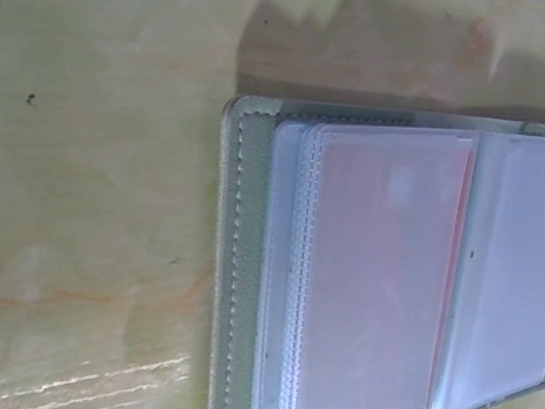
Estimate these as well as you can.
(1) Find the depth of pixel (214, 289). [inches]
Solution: 5.0 in.
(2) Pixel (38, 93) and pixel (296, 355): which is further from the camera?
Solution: Pixel (296, 355).
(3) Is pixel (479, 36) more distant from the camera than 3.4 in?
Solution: Yes.
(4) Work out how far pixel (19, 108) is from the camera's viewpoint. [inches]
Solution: 3.9 in.
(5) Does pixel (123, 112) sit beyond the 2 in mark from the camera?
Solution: Yes.
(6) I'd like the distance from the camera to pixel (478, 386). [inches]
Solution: 6.9 in.
